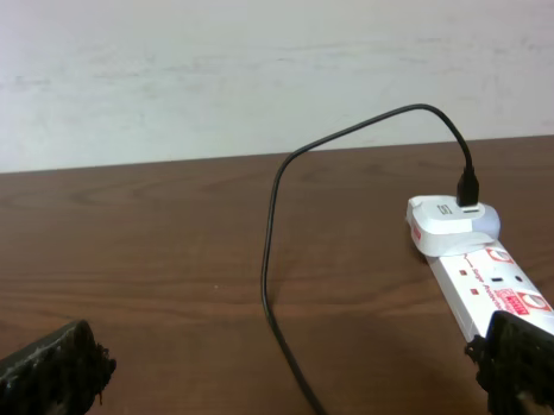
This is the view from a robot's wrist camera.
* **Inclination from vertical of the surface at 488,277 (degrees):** 87
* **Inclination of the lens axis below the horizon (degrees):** 31
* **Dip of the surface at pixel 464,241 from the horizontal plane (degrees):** 77
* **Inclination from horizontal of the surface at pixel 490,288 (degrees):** 4
